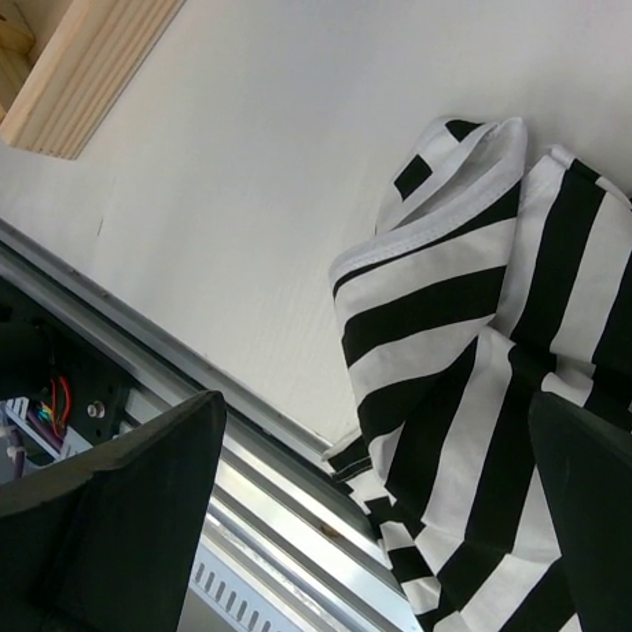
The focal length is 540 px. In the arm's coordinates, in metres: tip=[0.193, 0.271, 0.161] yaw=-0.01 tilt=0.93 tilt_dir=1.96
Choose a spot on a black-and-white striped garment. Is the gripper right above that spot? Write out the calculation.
Black-and-white striped garment: at (509, 282)
Spot straight below the gripper: (482, 372)
Error right in the picture ≈ 0.009 m
Error up in the picture ≈ 0.039 m
Picture right, in the arm's axes = (cos(yaw), sin(yaw)) = (cos(-0.01), sin(-0.01)) = (1.000, -0.010)
Picture up, in the arm's axes = (-sin(yaw), cos(yaw)) = (0.010, 1.000)
Move = error right * picture right + error up * picture up = 0.009 * (1.000, -0.010) + 0.039 * (0.010, 1.000) = (0.009, 0.039) m
New position = tip + move = (0.193, 0.271) + (0.009, 0.039) = (0.202, 0.310) m
Distance to move = sqrt(0.009^2 + 0.039^2) = 0.040 m
Lined up (within 0.02 m)? 0.040 >= 0.02, so no
